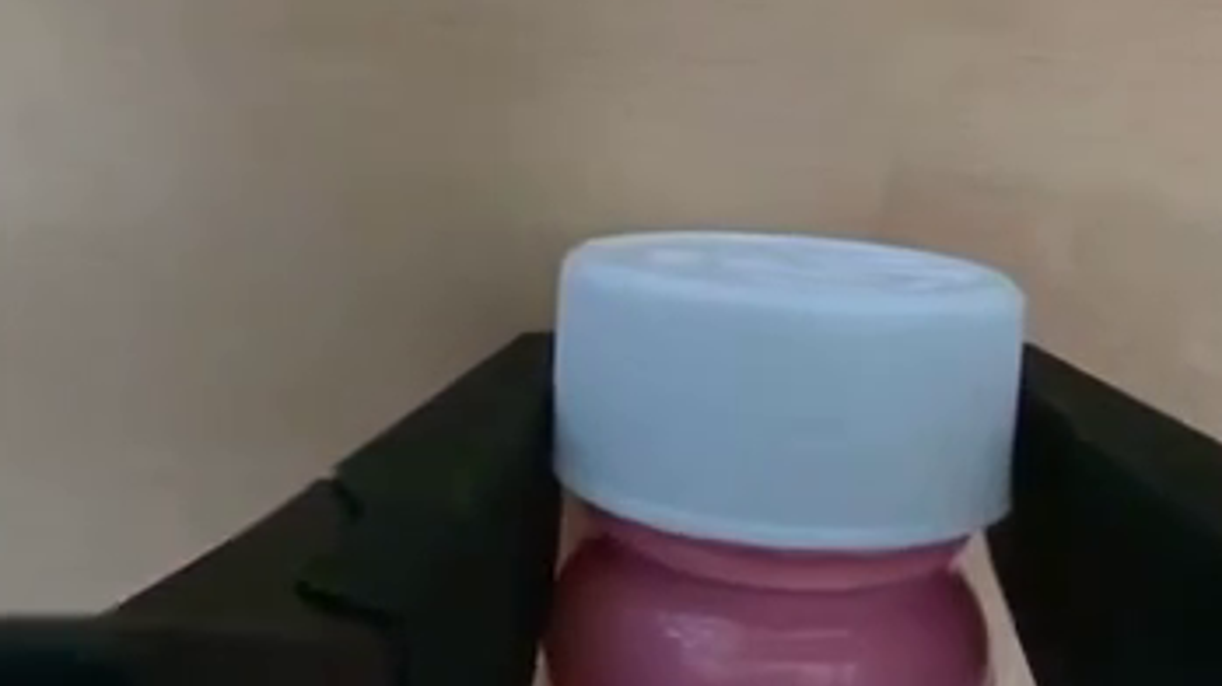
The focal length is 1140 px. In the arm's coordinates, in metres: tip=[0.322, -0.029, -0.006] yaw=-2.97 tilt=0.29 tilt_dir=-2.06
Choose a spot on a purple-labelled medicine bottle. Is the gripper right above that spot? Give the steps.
Purple-labelled medicine bottle: at (779, 596)
Going straight down, the gripper lands at: (777, 373)
Error right in the picture ~ -0.008 m
Error up in the picture ~ -0.008 m
Picture right, in the arm's axes = (cos(yaw), sin(yaw)) = (cos(-2.97), sin(-2.97)) = (-0.985, -0.171)
Picture up, in the arm's axes = (-sin(yaw), cos(yaw)) = (0.171, -0.985)
Move = error right * picture right + error up * picture up = -0.008 * (-0.985, -0.171) + (-0.008) * (0.171, -0.985) = (0.007, 0.009) m
New position = tip + move = (0.322, -0.029) + (0.007, 0.009) = (0.329, -0.020) m
Distance to move = sqrt(0.007**2 + 0.009**2) = 0.011 m
Lined up (within 0.02 m)? 0.011 < 0.02, so yes
